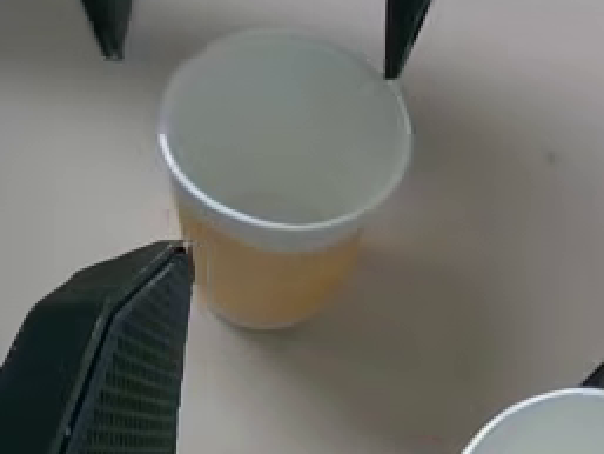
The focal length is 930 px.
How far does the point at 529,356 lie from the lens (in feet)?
1.10

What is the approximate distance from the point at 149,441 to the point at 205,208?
0.562 feet

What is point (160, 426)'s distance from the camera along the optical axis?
0.09 m

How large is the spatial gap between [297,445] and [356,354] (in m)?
0.04

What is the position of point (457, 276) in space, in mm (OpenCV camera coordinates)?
(58, 18, 347)

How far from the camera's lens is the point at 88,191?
349 millimetres

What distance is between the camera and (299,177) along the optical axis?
13.31 inches

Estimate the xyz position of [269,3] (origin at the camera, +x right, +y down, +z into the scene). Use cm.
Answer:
(-1.4, -9.8, 40.3)

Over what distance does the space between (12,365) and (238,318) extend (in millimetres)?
243

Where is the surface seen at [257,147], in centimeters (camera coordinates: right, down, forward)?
(-1.5, -2.8, 32.2)

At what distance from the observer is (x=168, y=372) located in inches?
3.72

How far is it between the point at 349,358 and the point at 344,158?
7.1 cm

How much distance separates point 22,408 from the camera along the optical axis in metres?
0.07

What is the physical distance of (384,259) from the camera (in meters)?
0.35

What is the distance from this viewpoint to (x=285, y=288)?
0.29 m

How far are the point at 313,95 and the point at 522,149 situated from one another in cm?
12.2

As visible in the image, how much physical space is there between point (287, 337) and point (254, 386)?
0.02 meters

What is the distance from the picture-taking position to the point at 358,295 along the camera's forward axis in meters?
0.34
